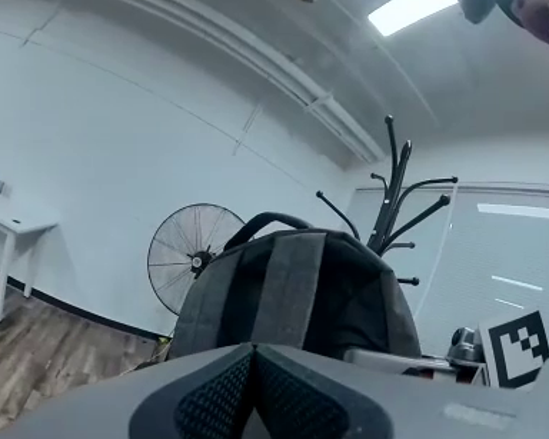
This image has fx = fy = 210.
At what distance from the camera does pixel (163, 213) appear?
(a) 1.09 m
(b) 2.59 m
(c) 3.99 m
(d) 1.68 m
d
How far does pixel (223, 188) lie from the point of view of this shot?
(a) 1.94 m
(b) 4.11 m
a
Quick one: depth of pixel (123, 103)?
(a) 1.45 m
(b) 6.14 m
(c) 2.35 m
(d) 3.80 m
a
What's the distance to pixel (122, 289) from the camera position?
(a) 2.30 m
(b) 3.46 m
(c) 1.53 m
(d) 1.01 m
c
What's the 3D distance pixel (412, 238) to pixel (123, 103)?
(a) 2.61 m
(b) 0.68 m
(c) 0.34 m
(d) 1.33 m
a
